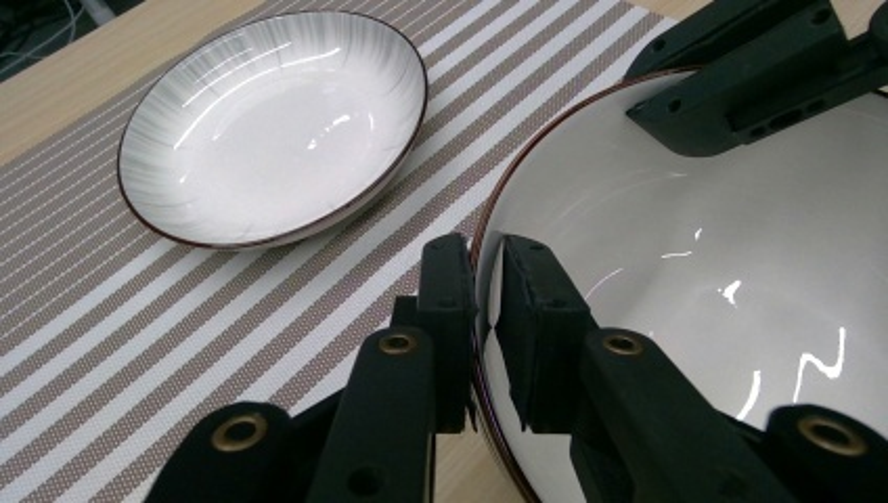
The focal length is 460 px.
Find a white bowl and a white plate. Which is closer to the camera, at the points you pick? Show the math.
White bowl: at (269, 135), depth ~ 28.3 cm
White plate: at (719, 250), depth ~ 13.7 cm
Comparison: 13.7 < 28.3
Closer: white plate
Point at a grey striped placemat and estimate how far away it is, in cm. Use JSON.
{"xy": [158, 330], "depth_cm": 23.4}
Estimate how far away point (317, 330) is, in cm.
22.2
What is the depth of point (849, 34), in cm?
27.3
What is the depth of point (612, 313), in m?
0.144
